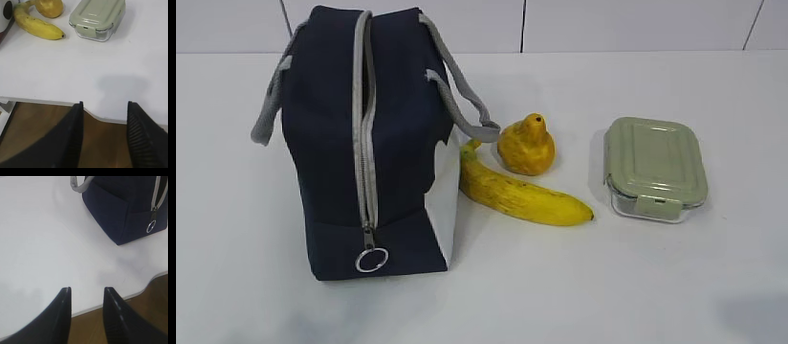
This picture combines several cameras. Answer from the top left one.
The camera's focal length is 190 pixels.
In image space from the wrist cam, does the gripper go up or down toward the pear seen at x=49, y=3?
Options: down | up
up
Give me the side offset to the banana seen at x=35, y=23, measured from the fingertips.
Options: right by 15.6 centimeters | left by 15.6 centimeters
left by 15.6 centimeters
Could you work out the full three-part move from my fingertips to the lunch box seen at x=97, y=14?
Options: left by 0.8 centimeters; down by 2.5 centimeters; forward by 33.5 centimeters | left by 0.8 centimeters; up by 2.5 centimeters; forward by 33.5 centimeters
left by 0.8 centimeters; up by 2.5 centimeters; forward by 33.5 centimeters
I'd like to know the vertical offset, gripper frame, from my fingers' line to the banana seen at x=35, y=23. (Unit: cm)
up by 0.2 centimeters
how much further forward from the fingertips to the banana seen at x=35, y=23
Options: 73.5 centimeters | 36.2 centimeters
36.2 centimeters
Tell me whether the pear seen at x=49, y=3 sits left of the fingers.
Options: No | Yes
Yes
